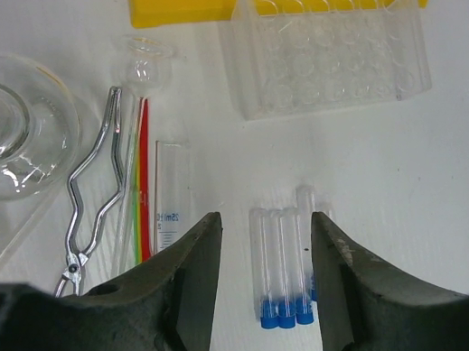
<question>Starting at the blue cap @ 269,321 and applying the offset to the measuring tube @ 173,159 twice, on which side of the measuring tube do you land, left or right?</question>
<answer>left</answer>
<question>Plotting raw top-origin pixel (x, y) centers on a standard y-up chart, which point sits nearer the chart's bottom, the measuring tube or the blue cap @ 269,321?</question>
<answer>the measuring tube</answer>
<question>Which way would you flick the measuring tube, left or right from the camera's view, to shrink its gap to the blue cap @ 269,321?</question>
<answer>right</answer>
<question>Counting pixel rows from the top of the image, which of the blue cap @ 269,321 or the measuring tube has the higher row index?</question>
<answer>the blue cap</answer>
